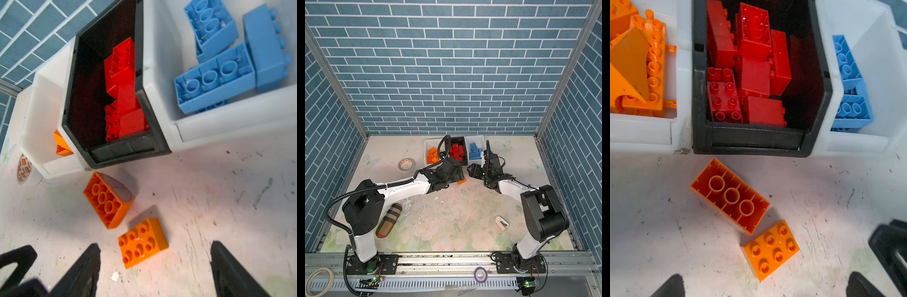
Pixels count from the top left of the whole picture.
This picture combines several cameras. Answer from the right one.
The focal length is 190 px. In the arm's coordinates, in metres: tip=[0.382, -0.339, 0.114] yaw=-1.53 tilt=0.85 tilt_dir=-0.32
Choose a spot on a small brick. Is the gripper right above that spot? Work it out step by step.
Small brick: at (770, 249)
Spot straight below the gripper: (726, 256)
Error right in the image ≈ 0.036 m
Error up in the image ≈ 0.006 m
Image right, in the arm's axes = (cos(yaw), sin(yaw)) = (cos(-1.53), sin(-1.53)) = (0.041, -0.999)
Image up, in the arm's axes = (-sin(yaw), cos(yaw)) = (0.999, 0.041)
Move = error right × image right + error up × image up = 0.036 × (0.041, -0.999) + 0.006 × (0.999, 0.041) = (0.007, -0.036) m
Target = tip + move = (0.382, -0.339) + (0.007, -0.036) = (0.389, -0.375) m
Length of the move = √(0.007² + (-0.036)²) = 0.037 m
Lined up (within 0.02 m)? 0.037 ≥ 0.02, so no
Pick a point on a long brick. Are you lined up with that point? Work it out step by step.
Long brick: at (730, 196)
Spot straight below the gripper: (726, 256)
Error right in the image ≈ -0.006 m (measured parallel to the ground, though from here the point appears right of the landing spot)
Error up in the image ≈ 0.048 m
Image right, in the arm's axes = (cos(yaw), sin(yaw)) = (cos(-1.53), sin(-1.53)) = (0.041, -0.999)
Image up, in the arm's axes = (-sin(yaw), cos(yaw)) = (0.999, 0.041)
Move = error right × image right + error up × image up = -0.006 × (0.041, -0.999) + 0.048 × (0.999, 0.041) = (0.048, 0.008) m
Target = tip + move = (0.382, -0.339) + (0.048, 0.008) = (0.430, -0.331) m
Length of the move = √(0.048² + 0.008²) = 0.049 m
Lined up (within 0.02 m)? 0.049 ≥ 0.02, so no
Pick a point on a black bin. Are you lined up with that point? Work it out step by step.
Black bin: at (755, 138)
Spot straight below the gripper: (726, 256)
Error right in the image ≈ 0.014 m
Error up in the image ≈ 0.100 m
Image right, in the arm's axes = (cos(yaw), sin(yaw)) = (cos(-1.53), sin(-1.53)) = (0.041, -0.999)
Image up, in the arm's axes = (-sin(yaw), cos(yaw)) = (0.999, 0.041)
Move = error right × image right + error up × image up = 0.014 × (0.041, -0.999) + 0.100 × (0.999, 0.041) = (0.100, -0.010) m
Target = tip + move = (0.382, -0.339) + (0.100, -0.010) = (0.482, -0.349) m
Length of the move = √(0.100² + (-0.010)²) = 0.100 m
Lined up (within 0.02 m)? 0.100 ≥ 0.02, so no
